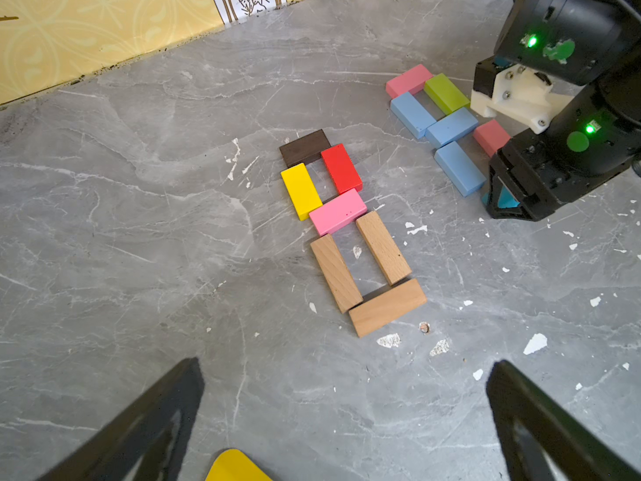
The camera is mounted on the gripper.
closer to the fingers: the green block seen at (440,89) or the yellow block seen at (297,179)

The yellow block is nearer.

Is the red block seen at (335,157) at a distance of less than 0.21 m from the tips of the gripper fingers?

Nope

Where's the bright pink block seen at (490,135) relative to the claw, left or right?

Right!

What's the range from the camera to the bright pink block seen at (490,135)?

Approximately 0.358 m.

